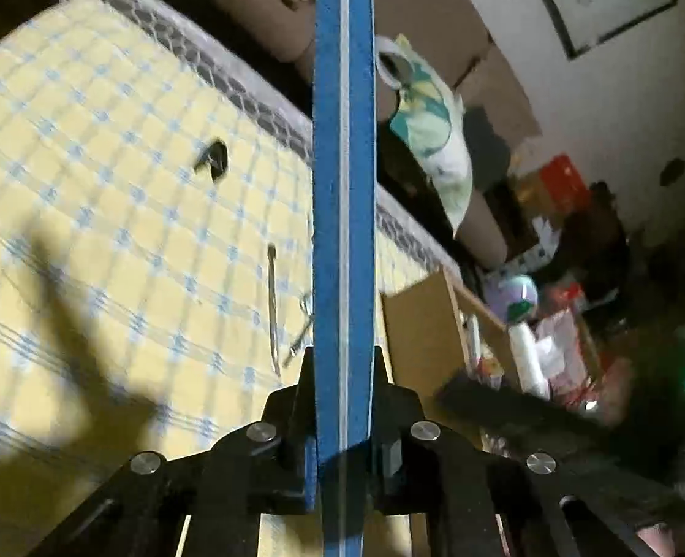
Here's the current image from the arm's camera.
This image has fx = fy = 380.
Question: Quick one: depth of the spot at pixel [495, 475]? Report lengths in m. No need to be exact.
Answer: 0.07 m

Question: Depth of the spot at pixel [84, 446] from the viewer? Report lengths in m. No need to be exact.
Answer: 0.14 m

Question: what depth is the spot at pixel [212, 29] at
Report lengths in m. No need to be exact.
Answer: 0.74 m

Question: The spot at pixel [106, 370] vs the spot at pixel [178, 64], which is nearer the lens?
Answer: the spot at pixel [106, 370]

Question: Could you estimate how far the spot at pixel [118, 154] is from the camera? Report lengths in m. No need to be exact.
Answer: 0.23 m

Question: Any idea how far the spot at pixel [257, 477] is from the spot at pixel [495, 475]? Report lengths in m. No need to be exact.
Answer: 0.05 m

